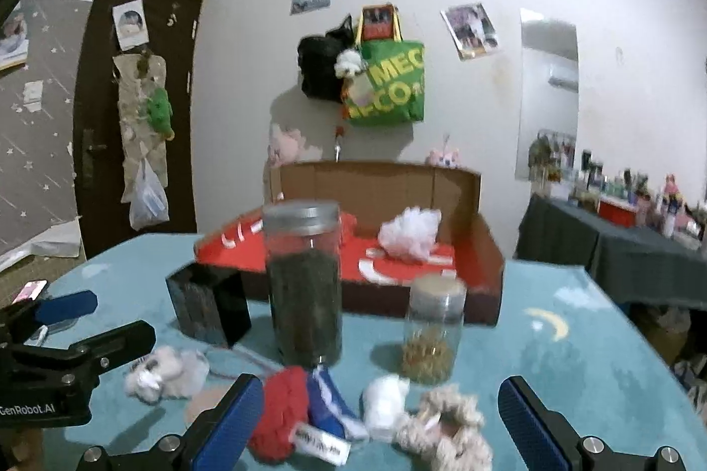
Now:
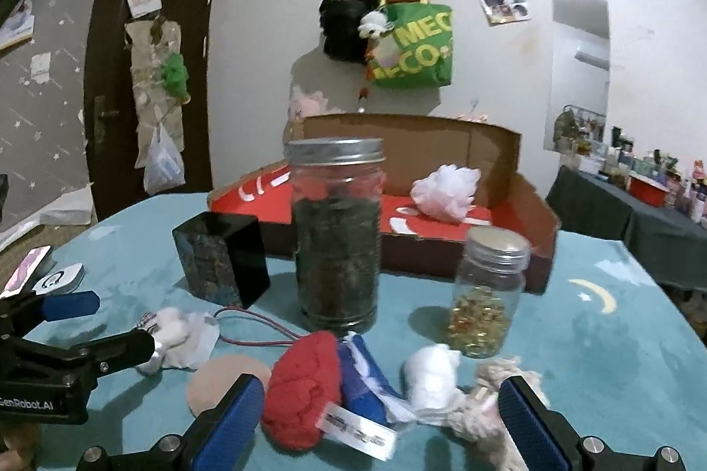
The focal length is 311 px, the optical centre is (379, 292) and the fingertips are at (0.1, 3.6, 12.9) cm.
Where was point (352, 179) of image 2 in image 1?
[315, 241]
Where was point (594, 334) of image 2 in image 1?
[544, 361]
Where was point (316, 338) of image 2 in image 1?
[290, 372]
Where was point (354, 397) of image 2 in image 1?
[319, 419]
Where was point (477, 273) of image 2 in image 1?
[420, 317]
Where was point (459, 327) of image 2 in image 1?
[410, 361]
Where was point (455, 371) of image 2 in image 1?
[403, 397]
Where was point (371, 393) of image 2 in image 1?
[333, 416]
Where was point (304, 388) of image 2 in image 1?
[279, 410]
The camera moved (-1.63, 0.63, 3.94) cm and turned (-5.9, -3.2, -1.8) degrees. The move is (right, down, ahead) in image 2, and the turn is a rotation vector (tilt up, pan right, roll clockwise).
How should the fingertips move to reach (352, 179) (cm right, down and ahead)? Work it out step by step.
Same point in image 1: (315, 241)
Lens distortion: too large to triangulate
Estimated depth ≈ 15.6 cm
Right of the camera ≈ -1.4 cm
Down from the camera ≈ -6.0 cm
From the fingertips = (right, down, depth) − fingertips = (-1.4, -6.0, 15.6) − (0.1, 3.6, 12.9) = (-1.5, -9.6, 2.7) cm
Between the fingers? no
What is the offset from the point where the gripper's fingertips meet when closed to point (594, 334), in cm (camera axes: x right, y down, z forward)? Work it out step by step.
Same point in image 1: (544, 361)
Lens distortion: too large to triangulate
Estimated depth ≈ 21.6 cm
Right of the camera ≈ 18.3 cm
Down from the camera ≈ 3.6 cm
From the fingertips = (right, down, depth) − fingertips = (18.3, 3.6, 21.6) − (0.1, 3.6, 12.9) = (18.2, 0.0, 8.7) cm
Between the fingers? no
